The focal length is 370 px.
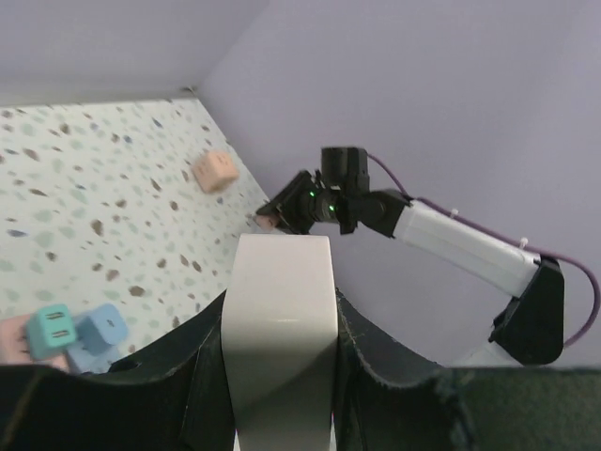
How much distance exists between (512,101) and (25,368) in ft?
2.471

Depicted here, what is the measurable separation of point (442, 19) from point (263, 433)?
723 millimetres

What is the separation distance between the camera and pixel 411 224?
1.675 ft

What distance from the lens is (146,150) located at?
62.9 centimetres

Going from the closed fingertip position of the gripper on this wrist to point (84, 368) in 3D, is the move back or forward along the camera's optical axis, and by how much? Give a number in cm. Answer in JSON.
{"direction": "forward", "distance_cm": 22.9}

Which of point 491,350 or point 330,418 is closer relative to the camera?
point 330,418

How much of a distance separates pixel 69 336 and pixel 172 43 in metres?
0.528

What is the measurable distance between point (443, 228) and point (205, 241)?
1.261 ft

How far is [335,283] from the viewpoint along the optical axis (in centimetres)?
88.1

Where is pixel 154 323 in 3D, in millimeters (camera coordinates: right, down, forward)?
(-203, 127, 487)

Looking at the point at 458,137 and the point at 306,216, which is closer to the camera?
the point at 306,216

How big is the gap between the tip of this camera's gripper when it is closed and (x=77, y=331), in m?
0.343

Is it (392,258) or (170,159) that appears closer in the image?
(170,159)

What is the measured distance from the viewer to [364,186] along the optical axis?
56.7 centimetres

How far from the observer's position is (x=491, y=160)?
0.677 metres

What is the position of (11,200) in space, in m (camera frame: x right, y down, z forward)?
(-0.349, -0.033, 0.429)

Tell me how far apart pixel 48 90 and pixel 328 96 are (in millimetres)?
483

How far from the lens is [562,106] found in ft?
1.996

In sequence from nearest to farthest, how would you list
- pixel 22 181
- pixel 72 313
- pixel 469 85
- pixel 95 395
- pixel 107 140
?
1. pixel 95 395
2. pixel 72 313
3. pixel 22 181
4. pixel 107 140
5. pixel 469 85

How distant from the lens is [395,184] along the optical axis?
0.756 m

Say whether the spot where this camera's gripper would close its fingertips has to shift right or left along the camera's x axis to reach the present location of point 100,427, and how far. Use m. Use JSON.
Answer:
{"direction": "left", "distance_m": 0.018}

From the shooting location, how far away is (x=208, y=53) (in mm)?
752

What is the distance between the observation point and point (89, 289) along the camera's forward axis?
0.446m

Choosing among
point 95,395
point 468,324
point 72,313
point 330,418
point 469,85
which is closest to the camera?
point 95,395

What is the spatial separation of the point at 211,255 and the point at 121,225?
154 mm

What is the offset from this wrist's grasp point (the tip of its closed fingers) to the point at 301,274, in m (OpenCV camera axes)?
(0.007, -0.011, -0.039)

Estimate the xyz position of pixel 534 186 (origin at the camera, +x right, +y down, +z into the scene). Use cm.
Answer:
(41.7, -7.7, 66.3)
